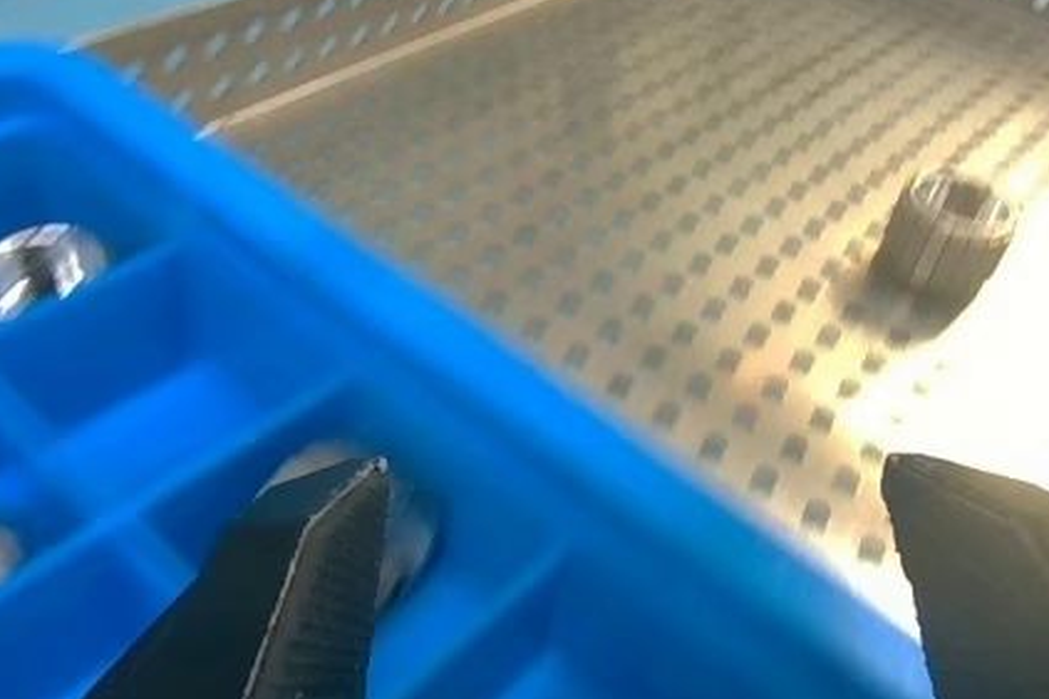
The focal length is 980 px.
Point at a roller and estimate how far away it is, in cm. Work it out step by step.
Position in the image: (943, 226)
Opposite edges: (918, 296), (973, 179)
Size in pixels = √((973 - 918)² + (296 - 179)²) = 129 px
Physical size ≈ 3.7 cm
Depth = focal length × physical size / size in pixels = 980 × 3.7 / 129 = 28.1 cm
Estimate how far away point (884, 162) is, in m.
0.34
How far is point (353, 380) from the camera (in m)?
0.17
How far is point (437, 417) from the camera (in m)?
0.16
